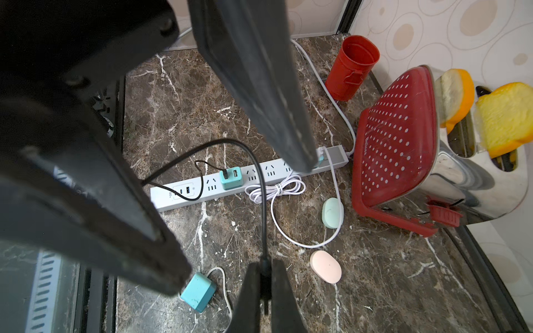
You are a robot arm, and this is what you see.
Q1. Tell me if the teal charger is wider than 2 cm. (yes/no)
A1. Yes

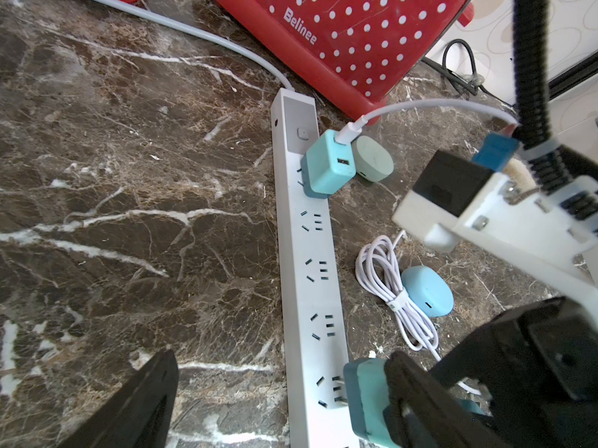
Q2. Tell me if the case is wider than 3 cm. (yes/no)
A2. Yes

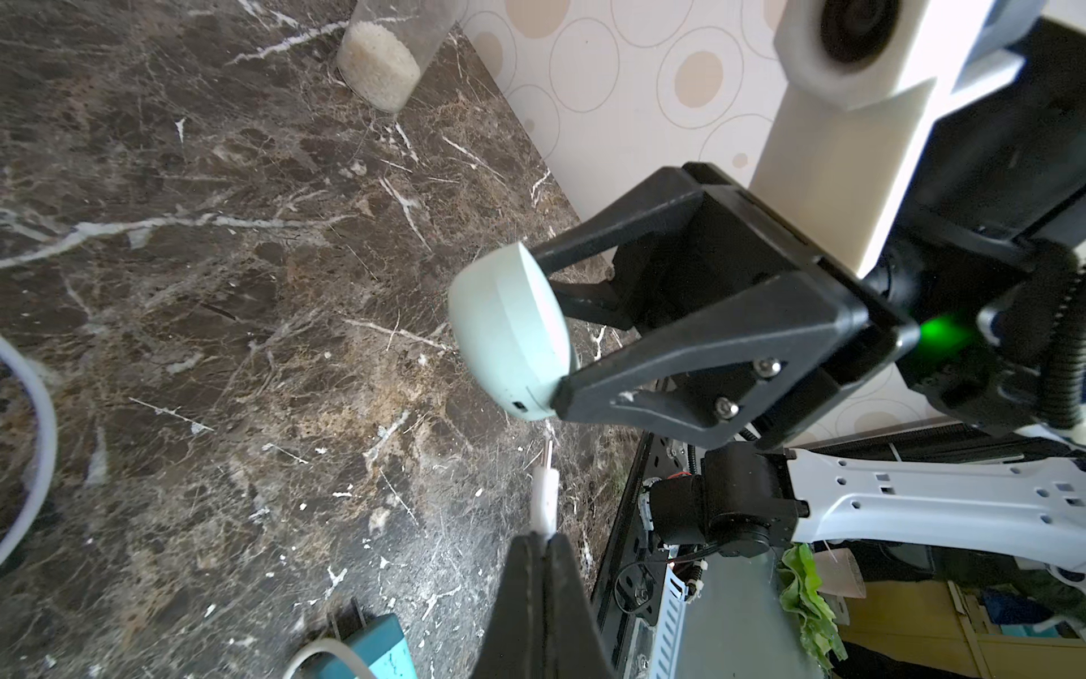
Q3. Tell me if the headset case is wider than 6 cm. (yes/no)
A3. No

